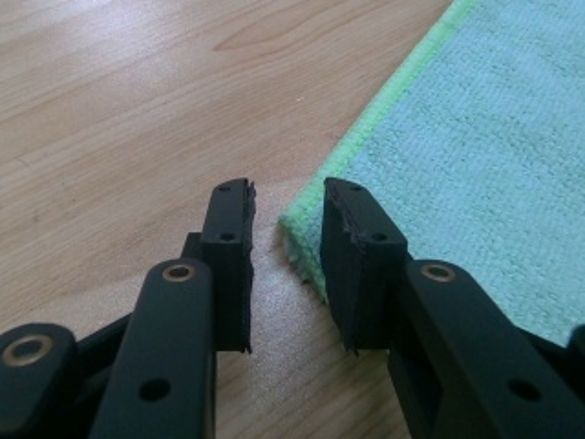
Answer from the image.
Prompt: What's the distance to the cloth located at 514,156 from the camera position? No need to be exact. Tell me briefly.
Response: Maybe 13 centimetres.

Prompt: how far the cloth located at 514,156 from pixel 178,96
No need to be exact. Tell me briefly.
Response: ~11 centimetres

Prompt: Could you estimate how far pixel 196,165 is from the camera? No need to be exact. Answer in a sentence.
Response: It's 12 centimetres away.

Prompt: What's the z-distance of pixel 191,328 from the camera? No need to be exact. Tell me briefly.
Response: 6 centimetres from the camera.

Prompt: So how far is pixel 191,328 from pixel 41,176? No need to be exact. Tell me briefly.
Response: Looks like 9 centimetres.

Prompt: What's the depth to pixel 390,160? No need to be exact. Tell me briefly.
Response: Looks like 12 centimetres.

